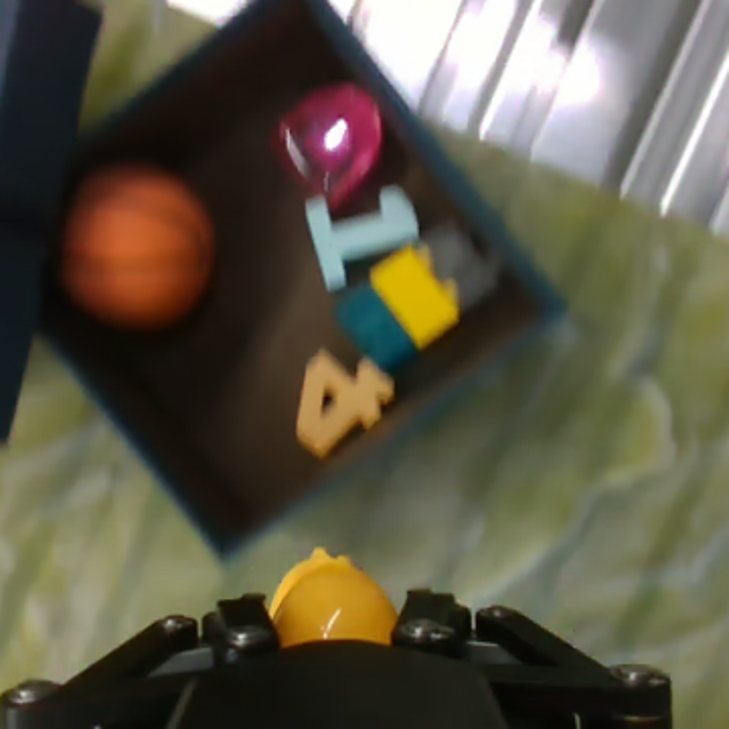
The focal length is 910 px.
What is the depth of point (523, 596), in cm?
37.9
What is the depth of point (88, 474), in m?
0.380
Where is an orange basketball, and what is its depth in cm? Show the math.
Position in the image: (140, 235)
Edge pixels: (129, 327), (149, 169)
Size in the image = sqrt((149 - 129)^2 + (327 - 169)^2) = 159 px
True size ≈ 5.7 cm
Distance from the camera = focal length * true size / size in the image = 910 * 5.7 / 159 = 32.6 cm
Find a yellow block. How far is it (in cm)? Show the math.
Position in the image: (420, 300)
Edge pixels: (389, 258), (444, 333)
Size in the image = sqrt((444 - 389)^2 + (333 - 258)^2) = 93 px
True size ≈ 3.5 cm
Distance from the camera = focal length * true size / size in the image = 910 * 3.5 / 93 = 34.2 cm
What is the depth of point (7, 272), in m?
0.290
